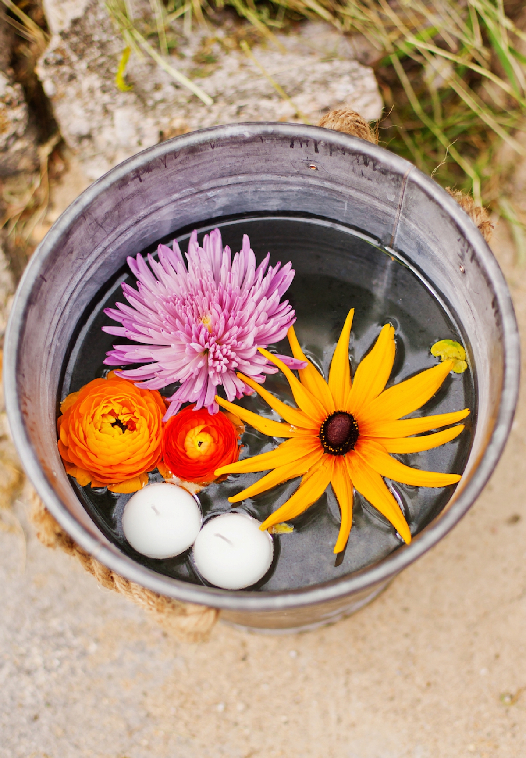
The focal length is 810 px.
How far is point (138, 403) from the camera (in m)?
0.471
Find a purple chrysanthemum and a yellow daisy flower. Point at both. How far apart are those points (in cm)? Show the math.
Purple chrysanthemum: pixel (201, 320), depth ≈ 47.9 cm
Yellow daisy flower: pixel (347, 434), depth ≈ 46.8 cm
Gap in the image plane ≈ 10.8 cm
Depth gap = 47.9 - 46.8 = 1.1 cm
Straight-line distance = sqrt(gap in the image plane^2 + depth gap^2) = sqrt(10.8^2 + 1.1^2) = 10.9 cm
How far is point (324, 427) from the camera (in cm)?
47.5
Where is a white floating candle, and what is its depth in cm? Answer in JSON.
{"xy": [232, 551], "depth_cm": 46.6}
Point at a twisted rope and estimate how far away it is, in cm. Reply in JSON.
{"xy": [148, 599], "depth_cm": 46.2}
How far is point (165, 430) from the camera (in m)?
0.474
